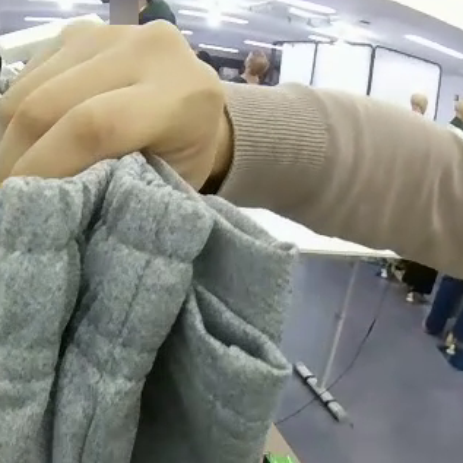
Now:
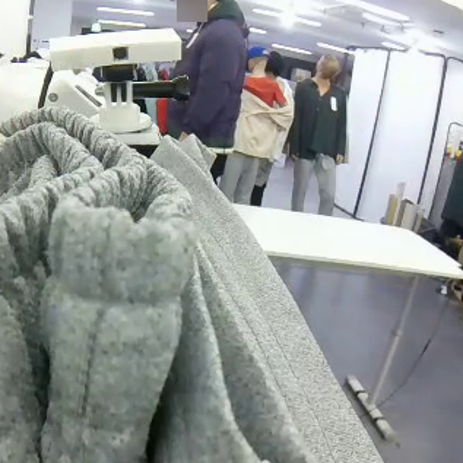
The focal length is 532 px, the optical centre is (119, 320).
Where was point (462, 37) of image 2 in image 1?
[388, 26]
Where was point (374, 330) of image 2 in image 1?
[318, 317]
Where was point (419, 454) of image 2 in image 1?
[374, 432]
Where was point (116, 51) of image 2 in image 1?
moved
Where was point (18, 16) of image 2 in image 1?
out of view
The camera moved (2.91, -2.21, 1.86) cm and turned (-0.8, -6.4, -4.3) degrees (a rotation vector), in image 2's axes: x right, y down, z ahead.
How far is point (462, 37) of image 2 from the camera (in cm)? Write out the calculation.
Same point in image 1: (388, 26)
Lens distortion: too large to triangulate
Depth by eye: about 417.0 cm
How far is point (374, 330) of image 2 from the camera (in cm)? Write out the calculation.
Same point in image 1: (318, 317)
Lens distortion: too large to triangulate
Depth by eye: about 326.7 cm
